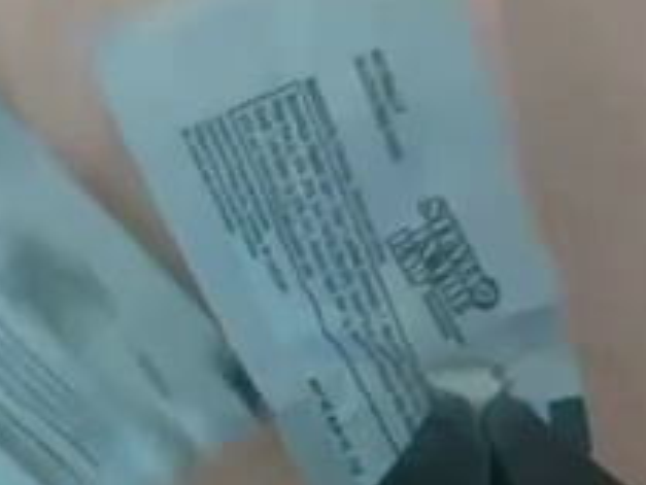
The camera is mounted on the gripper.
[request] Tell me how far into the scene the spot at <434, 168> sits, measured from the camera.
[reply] 11.6 cm
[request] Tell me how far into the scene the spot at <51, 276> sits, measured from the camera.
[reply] 11.7 cm
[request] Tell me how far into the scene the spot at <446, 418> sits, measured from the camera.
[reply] 10.1 cm
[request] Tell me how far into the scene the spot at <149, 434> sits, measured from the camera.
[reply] 11.8 cm
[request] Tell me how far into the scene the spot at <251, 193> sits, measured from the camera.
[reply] 11.6 cm
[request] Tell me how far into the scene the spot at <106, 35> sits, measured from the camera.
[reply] 11.5 cm
